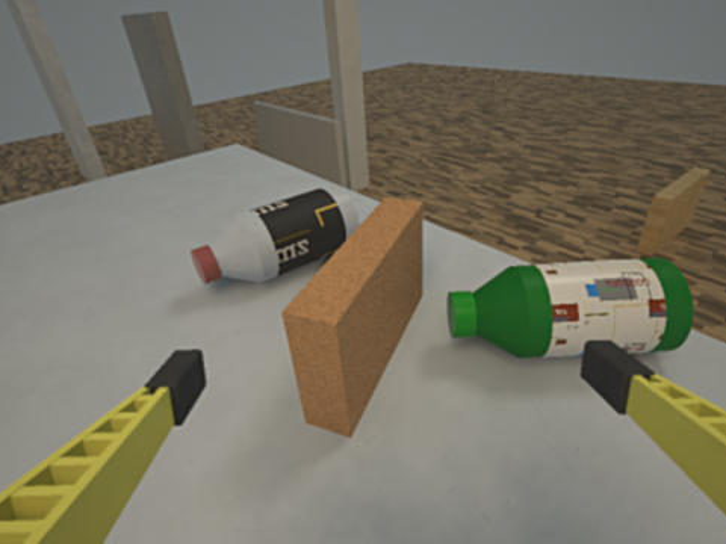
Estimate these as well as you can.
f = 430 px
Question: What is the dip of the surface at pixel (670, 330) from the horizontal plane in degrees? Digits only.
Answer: 83

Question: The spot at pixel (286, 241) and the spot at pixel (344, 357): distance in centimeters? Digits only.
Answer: 16.6

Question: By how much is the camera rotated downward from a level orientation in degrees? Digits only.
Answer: 33

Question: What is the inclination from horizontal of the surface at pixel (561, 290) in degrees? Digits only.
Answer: 30

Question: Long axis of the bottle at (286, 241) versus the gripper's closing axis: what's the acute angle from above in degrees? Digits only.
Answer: 34

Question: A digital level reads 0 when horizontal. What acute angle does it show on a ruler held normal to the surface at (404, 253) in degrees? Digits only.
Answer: 0

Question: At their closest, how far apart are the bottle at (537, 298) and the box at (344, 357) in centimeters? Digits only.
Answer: 2.8

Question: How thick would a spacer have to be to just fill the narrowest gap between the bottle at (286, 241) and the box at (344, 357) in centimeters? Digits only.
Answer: 6.2

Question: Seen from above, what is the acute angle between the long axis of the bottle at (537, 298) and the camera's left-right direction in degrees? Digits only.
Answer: 0

